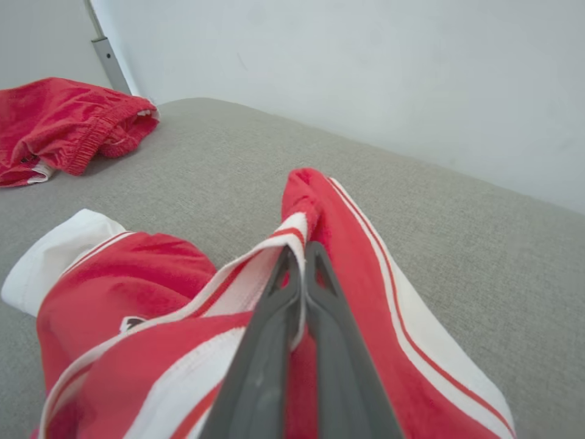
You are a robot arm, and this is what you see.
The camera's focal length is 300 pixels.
I'm trying to figure out if the spot at <124, 45> or the spot at <205, 103> is closer to the camera. Which?
Answer:
The closer one is the spot at <205, 103>.
How far away from the viewer does the spot at <574, 67> sit?
Answer:
About 29.0 cm.
The spot at <183, 158>: more than 50 cm from the lens or not? (Y/N)
Answer:
N
Any idea how far the spot at <47, 329> is from the spot at <205, 103>?
Answer:
I'd say 41.4 cm.
What's the range from the camera to the spot at <11, 380>?
Answer:
17.7 cm, roughly.
